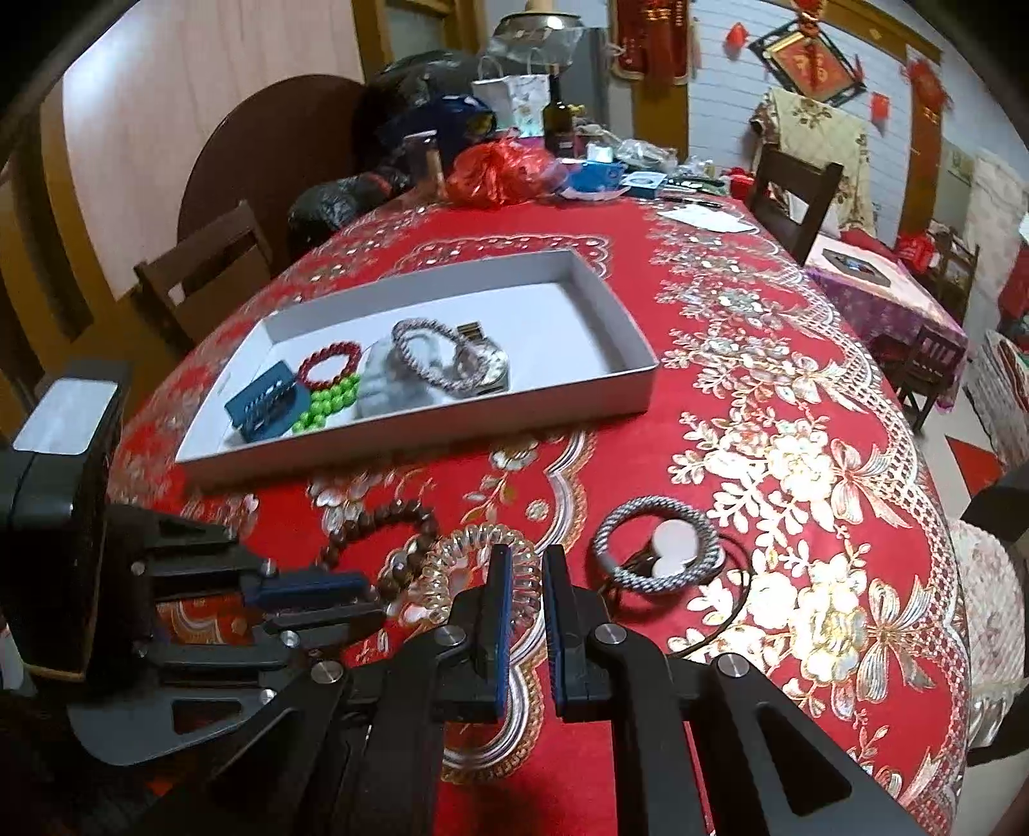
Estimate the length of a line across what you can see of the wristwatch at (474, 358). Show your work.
Actual size: about 3.4 cm
Edges: (456, 362), (506, 353)
Size in pixels = sqrt((506 - 456)^2 + (362 - 353)^2) = 51 px
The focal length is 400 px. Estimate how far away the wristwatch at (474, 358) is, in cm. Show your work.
Depth = focal length * actual size / size in pixels = 400 * 3.4 / 51 = 26.7 cm
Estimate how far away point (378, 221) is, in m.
0.703
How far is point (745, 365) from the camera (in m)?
0.264
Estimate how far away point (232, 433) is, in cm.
27.5
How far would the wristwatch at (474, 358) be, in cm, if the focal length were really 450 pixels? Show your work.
Depth = focal length * actual size / size in pixels = 450 * 3.4 / 51 = 30.0 cm
